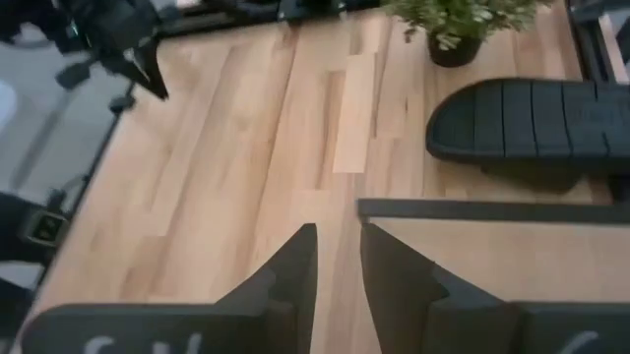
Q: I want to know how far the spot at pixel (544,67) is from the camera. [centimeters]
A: around 40.5 centimeters
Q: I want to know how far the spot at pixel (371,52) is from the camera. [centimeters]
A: around 49.6 centimeters
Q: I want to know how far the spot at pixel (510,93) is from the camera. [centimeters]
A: around 34.1 centimeters
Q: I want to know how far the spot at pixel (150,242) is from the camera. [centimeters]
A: around 45.9 centimeters
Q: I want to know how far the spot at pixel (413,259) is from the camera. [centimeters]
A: around 7.7 centimeters
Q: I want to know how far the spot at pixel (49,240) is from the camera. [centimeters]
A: around 48.8 centimeters
